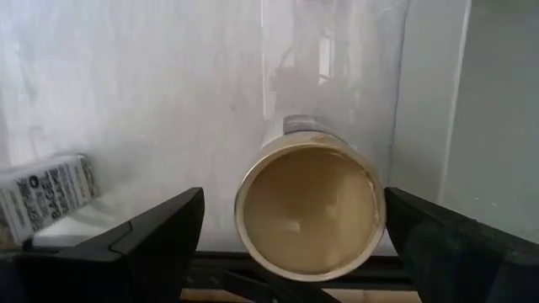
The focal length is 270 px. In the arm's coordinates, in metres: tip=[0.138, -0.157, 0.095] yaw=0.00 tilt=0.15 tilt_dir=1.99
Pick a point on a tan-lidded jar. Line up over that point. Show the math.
Tan-lidded jar: at (309, 210)
Going straight down, the gripper lands at: (296, 198)
Gap right in the image ~ 0.005 m
Gap up in the image ~ -0.005 m
Image right, in the arm's axes = (cos(yaw), sin(yaw)) = (cos(0.00), sin(0.00)) = (1.000, 0.000)
Image up, in the arm's axes = (-sin(yaw), cos(yaw)) = (0.000, 1.000)
Move = gap right * image right + gap up * image up = 0.005 * (1.000, 0.000) + (-0.005) * (0.000, 1.000) = (0.005, -0.005) m
New position = tip + move = (0.138, -0.157) + (0.005, -0.005) = (0.143, -0.162) m
Distance to move = sqrt(0.005**2 + (-0.005)**2) = 0.007 m
Lined up to begin with (within 0.02 m)? 0.007 < 0.02, so yes
